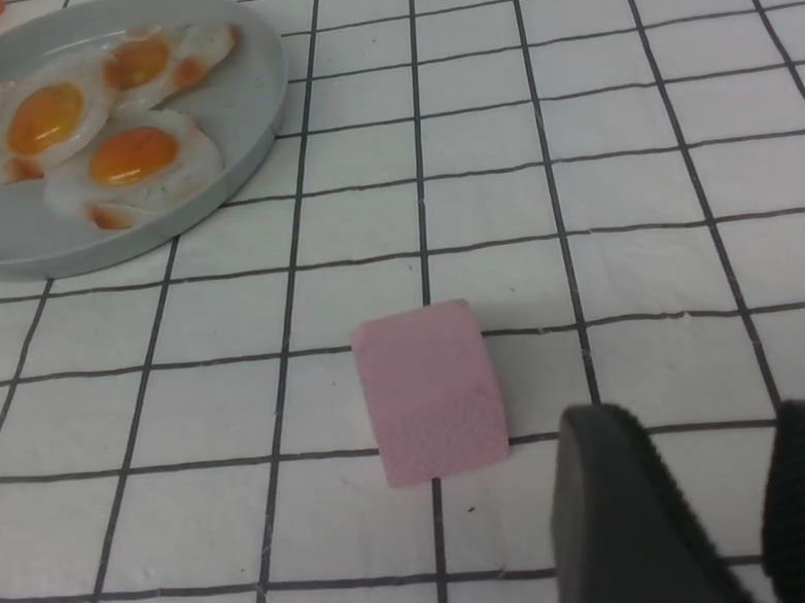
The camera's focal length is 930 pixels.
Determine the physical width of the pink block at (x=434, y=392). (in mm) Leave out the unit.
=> 36
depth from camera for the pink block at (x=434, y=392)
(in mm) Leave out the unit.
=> 247
